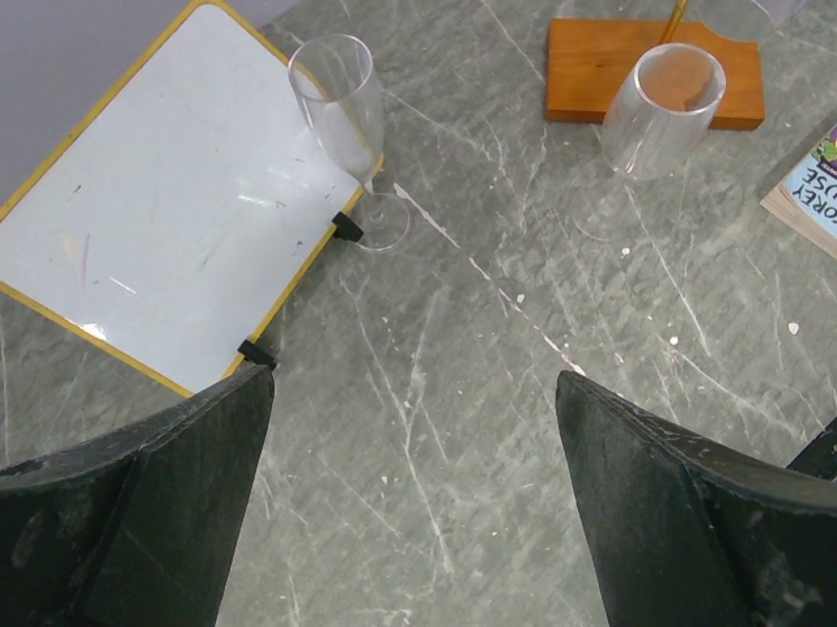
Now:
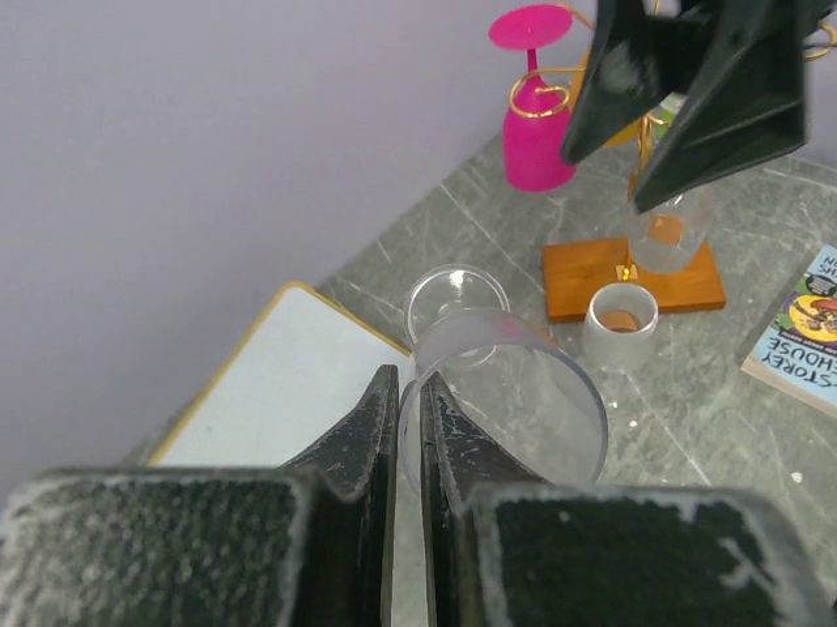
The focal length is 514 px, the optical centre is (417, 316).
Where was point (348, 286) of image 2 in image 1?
[289, 40]
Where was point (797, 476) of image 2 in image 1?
[793, 326]
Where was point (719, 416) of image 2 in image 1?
[725, 253]
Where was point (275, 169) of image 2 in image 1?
out of view
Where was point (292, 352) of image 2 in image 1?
[204, 98]
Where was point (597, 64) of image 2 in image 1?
out of view
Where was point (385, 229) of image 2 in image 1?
out of view
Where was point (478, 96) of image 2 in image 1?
out of view
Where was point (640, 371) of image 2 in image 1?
[644, 191]
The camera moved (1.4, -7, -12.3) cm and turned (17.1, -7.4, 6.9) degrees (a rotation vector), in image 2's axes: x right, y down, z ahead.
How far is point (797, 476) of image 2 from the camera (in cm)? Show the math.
In image 1: (793, 326)
Lens distortion: small
Corrected for the turn = (793, 326) rotated by (-17.1, 7.4, -6.9) degrees = (934, 437)
Parallax in x = 934 - 797 = 137 px
Pixels from centre = 934 - 417 = 517 px
Depth = (focal length * move right - pixels from centre * move ahead) / parallax = (514 * 1.4 - 517 * (-12.3)) / 137 = (719.6 - (-6359.1)) / 137 = 7078.7 / 137 = 51.7 cm
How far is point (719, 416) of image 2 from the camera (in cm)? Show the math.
In image 1: (725, 253)
Lens distortion: small
Corrected for the turn = (725, 253) rotated by (-17.1, 7.4, -6.9) degrees = (821, 364)
Parallax in x = 821 - 719 = 102 px
Pixels from centre = 821 - 417 = 404 px
Depth = (focal length * move right - pixels from centre * move ahead) / parallax = (514 * 1.4 - 404 * (-12.3)) / 102 = (719.6 - (-4969.2)) / 102 = 5688.8 / 102 = 55.8 cm
